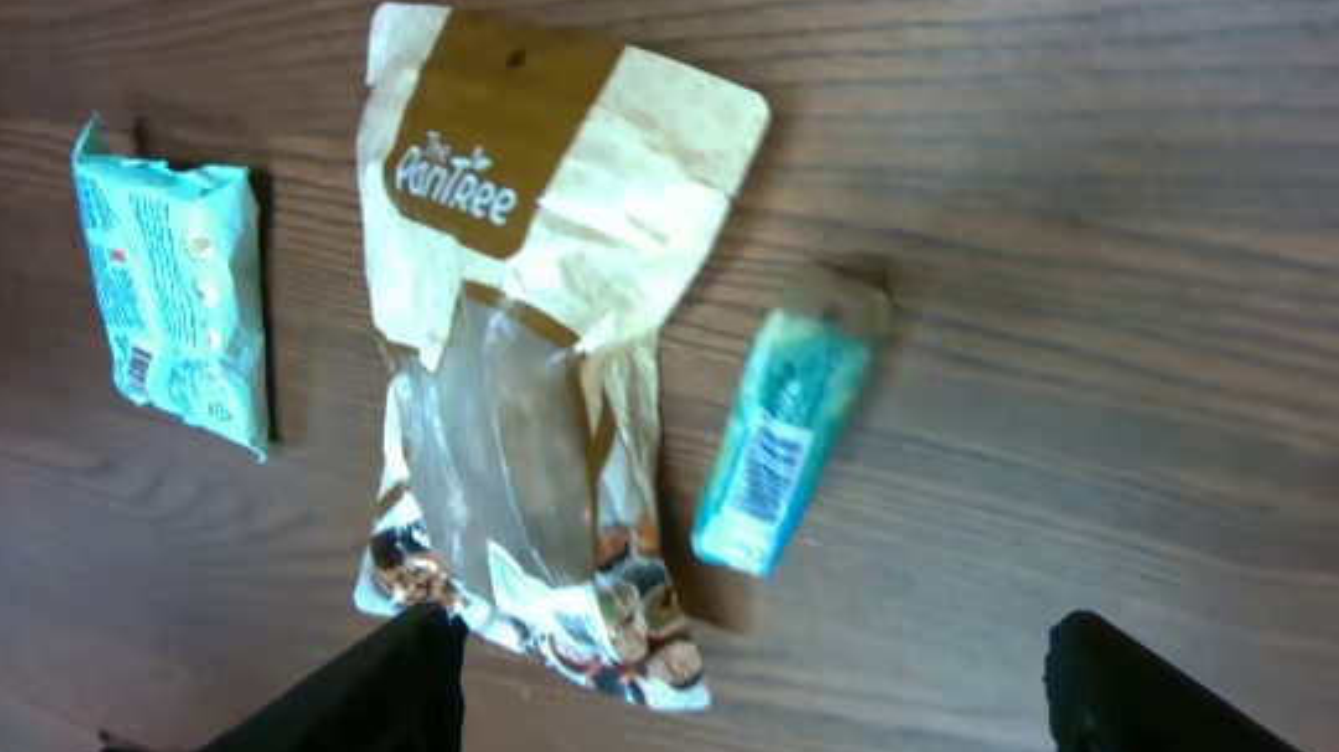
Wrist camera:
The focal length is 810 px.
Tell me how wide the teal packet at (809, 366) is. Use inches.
1.1 in.
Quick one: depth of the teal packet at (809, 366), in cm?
19.4 cm.
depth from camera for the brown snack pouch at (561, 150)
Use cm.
20.9 cm.
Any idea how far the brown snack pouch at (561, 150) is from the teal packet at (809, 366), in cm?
8.6 cm.
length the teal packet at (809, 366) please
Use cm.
8.6 cm.
